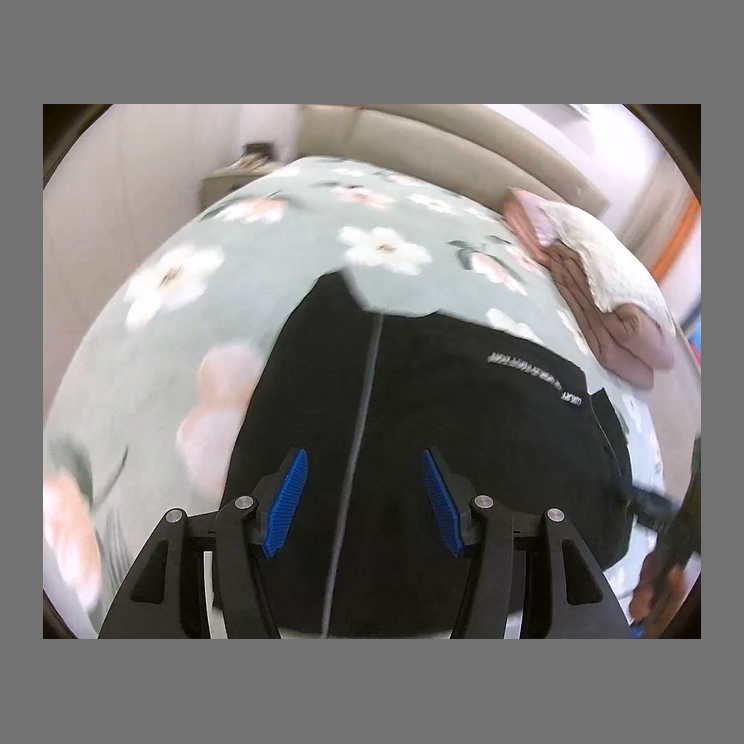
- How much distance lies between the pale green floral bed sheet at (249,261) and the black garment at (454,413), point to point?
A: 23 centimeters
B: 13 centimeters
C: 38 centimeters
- C
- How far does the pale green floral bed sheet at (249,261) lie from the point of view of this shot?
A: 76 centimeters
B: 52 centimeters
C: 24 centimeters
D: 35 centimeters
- D
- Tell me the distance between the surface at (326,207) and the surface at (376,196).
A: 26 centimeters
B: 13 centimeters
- A
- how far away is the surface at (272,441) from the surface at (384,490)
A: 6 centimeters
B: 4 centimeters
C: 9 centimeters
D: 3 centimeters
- C
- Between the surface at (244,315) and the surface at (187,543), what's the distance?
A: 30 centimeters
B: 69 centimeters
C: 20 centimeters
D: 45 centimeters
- A
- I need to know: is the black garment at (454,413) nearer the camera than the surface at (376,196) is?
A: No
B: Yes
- B
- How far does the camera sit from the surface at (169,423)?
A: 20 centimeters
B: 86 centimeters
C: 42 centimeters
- A
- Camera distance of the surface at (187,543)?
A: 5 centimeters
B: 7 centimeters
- A
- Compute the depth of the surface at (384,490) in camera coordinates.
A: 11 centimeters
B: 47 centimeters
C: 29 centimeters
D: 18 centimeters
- D
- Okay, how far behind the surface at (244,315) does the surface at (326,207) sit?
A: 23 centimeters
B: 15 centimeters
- A
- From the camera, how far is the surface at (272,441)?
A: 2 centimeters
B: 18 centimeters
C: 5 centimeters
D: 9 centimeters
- B
